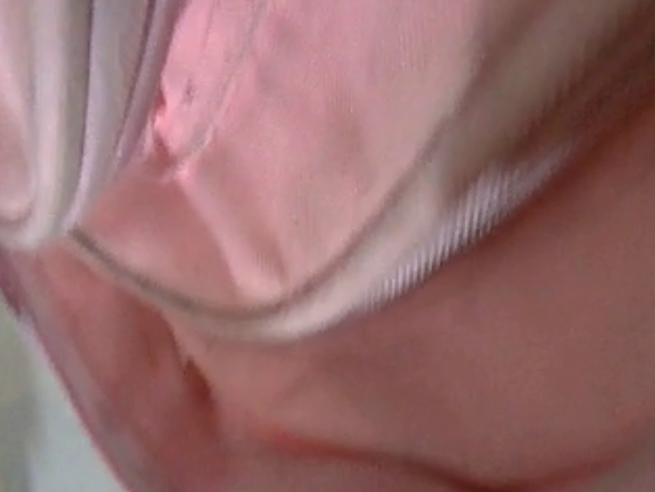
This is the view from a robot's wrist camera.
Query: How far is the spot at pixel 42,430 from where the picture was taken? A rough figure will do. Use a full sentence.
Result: The camera is separated from the spot at pixel 42,430 by 34 centimetres.
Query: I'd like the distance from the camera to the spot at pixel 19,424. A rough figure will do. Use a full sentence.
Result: The spot at pixel 19,424 has a depth from the camera of 35 centimetres.
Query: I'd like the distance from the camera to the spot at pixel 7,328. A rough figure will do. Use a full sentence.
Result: The spot at pixel 7,328 appears at a camera distance of 33 centimetres.
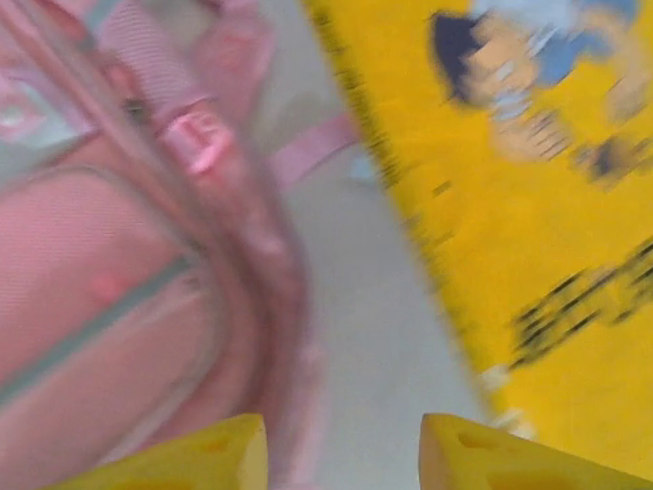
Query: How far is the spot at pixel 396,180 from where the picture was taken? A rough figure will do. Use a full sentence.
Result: The camera is separated from the spot at pixel 396,180 by 16 centimetres.
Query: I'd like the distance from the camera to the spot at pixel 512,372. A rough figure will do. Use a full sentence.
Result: The spot at pixel 512,372 has a depth from the camera of 15 centimetres.
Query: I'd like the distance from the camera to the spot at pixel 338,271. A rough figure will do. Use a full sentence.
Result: The spot at pixel 338,271 appears at a camera distance of 36 centimetres.
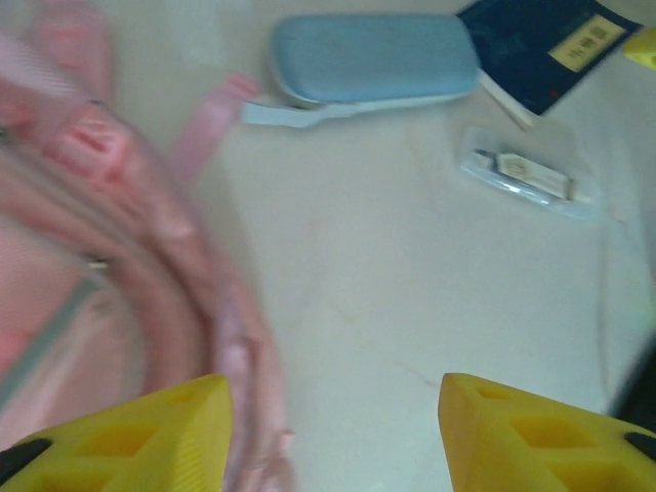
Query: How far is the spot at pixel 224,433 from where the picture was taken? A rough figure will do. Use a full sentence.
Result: The camera is separated from the spot at pixel 224,433 by 9 centimetres.
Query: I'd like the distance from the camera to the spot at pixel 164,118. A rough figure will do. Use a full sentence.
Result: The spot at pixel 164,118 has a depth from the camera of 30 centimetres.
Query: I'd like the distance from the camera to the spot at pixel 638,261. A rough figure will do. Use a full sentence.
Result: The spot at pixel 638,261 appears at a camera distance of 36 centimetres.
